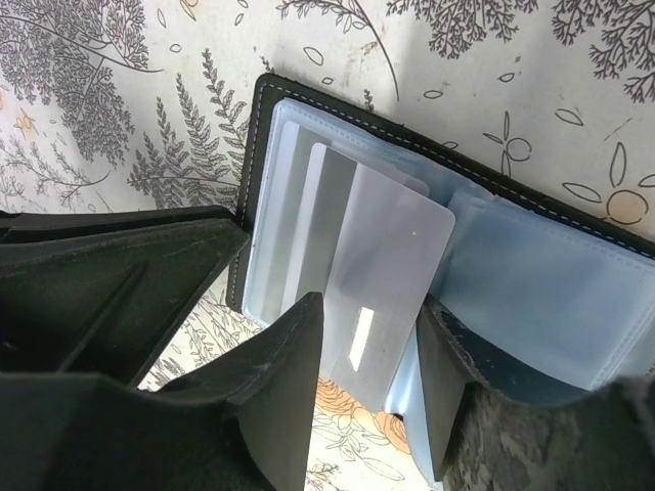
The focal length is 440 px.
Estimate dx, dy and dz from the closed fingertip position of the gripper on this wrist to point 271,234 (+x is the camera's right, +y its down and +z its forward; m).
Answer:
(-0.035, -0.024, 0.020)

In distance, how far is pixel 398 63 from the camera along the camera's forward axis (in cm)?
13.0

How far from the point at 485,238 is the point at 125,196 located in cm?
18.8

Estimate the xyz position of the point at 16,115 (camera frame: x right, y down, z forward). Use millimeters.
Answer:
(-178, -75, 272)

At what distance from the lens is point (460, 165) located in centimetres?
12.6

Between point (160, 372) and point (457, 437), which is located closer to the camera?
point (457, 437)

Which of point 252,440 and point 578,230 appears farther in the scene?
point 578,230

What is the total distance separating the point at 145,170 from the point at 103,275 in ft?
0.252

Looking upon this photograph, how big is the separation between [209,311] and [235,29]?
0.432 feet

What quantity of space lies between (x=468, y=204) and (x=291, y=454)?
79 millimetres

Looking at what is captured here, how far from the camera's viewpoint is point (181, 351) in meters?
0.256

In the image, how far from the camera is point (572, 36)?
102 millimetres

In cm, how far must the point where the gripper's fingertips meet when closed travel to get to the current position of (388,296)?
0.8

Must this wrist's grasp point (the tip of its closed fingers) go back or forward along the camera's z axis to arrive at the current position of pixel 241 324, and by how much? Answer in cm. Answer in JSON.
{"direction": "forward", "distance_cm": 6.8}

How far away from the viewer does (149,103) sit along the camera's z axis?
20.1 centimetres

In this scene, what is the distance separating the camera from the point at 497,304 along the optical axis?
0.126 m

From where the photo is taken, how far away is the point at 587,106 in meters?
0.105

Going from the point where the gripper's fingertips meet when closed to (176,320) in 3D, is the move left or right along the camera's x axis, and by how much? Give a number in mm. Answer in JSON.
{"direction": "left", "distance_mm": 70}

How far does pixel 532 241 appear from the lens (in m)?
0.114

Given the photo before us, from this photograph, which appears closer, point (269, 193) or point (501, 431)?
point (501, 431)

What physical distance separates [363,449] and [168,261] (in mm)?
117

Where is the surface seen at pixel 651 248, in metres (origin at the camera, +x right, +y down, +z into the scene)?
(0.082, 0.001, 0.104)

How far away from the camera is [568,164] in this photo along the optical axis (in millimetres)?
112

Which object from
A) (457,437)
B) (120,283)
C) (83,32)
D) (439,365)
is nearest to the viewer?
(457,437)

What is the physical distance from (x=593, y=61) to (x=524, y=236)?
0.151 feet

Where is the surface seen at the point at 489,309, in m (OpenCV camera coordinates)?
(0.048, 0.019, 0.128)

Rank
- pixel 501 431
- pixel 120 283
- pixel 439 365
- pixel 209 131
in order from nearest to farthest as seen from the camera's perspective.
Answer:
pixel 501 431, pixel 439 365, pixel 120 283, pixel 209 131
